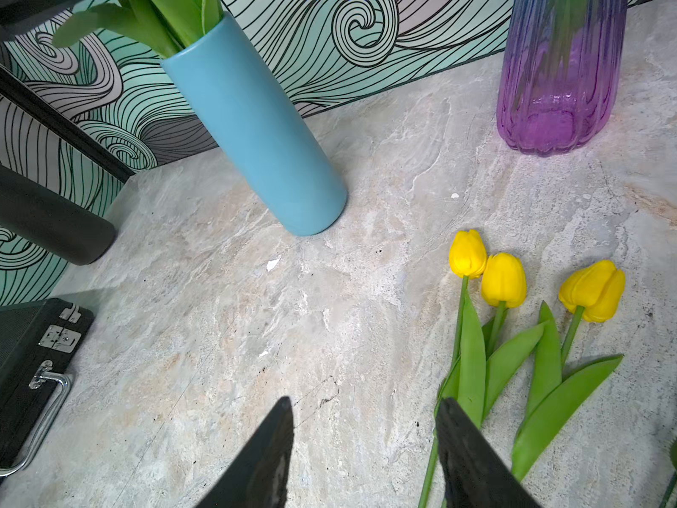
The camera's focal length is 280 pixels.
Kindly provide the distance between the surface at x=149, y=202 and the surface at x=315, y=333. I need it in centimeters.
Approximately 56.4 centimeters.
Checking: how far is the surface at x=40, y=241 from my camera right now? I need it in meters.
Close to 0.570 meters.
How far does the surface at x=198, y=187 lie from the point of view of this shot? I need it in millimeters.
It's about 614 millimeters away.
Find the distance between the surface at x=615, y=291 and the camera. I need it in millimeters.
Depth: 193 millimeters.
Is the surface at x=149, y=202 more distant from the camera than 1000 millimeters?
nope
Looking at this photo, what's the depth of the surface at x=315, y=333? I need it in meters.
Roughly 0.319 meters from the viewpoint.
